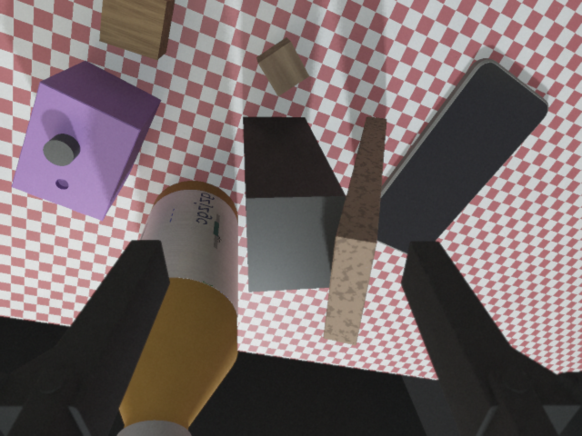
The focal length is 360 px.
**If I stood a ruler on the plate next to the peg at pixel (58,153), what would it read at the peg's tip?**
about 1.0 centimeters

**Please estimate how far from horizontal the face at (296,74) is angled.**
about 0°

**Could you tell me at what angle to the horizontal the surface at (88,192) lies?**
about 0°

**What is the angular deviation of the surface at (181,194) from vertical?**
about 0°

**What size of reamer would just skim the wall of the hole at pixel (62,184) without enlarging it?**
about 0.7 centimeters

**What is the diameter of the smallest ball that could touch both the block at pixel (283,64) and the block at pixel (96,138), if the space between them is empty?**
about 7.0 centimeters

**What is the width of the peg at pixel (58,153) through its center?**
about 1.4 centimeters

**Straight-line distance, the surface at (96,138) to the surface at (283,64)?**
about 11.4 centimeters

